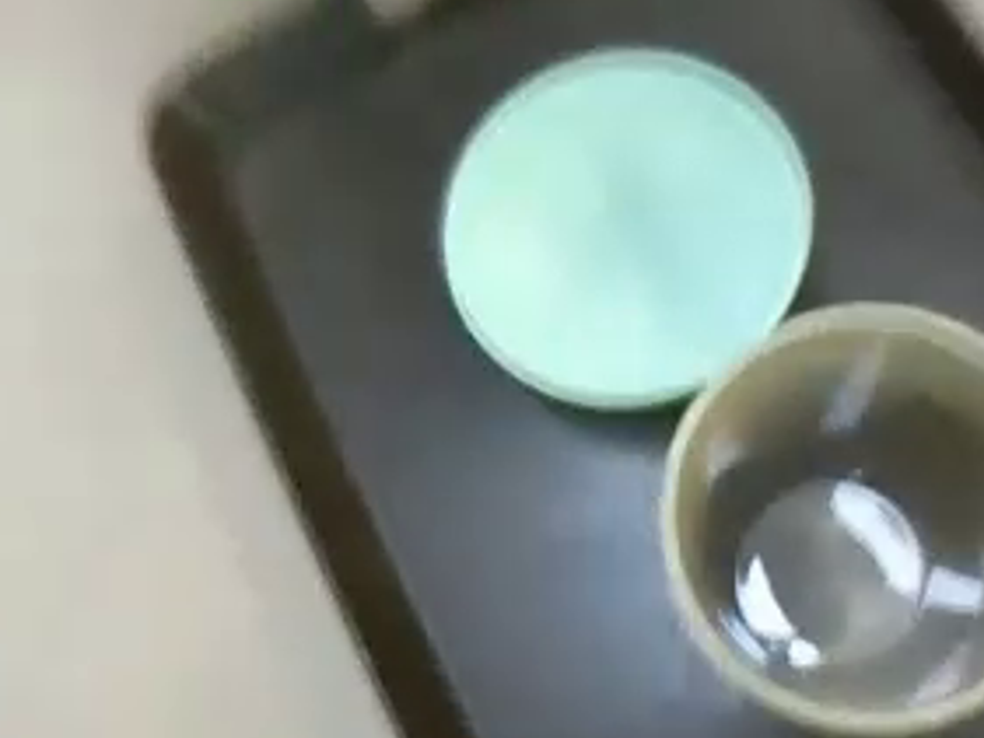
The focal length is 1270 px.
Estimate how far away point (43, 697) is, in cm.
43.1
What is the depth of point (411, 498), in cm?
42.9
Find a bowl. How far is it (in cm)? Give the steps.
Pixel: (628, 229)
Edge pixels: (492, 358), (759, 91)
Span in the image = √((759 − 492)² + (358 − 91)²) = 378 px
Physical span ≈ 11.6 cm
Distance = focal length × physical span / span in the image = 1270 × 11.6 / 378 = 39.0 cm
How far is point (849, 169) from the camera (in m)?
0.44
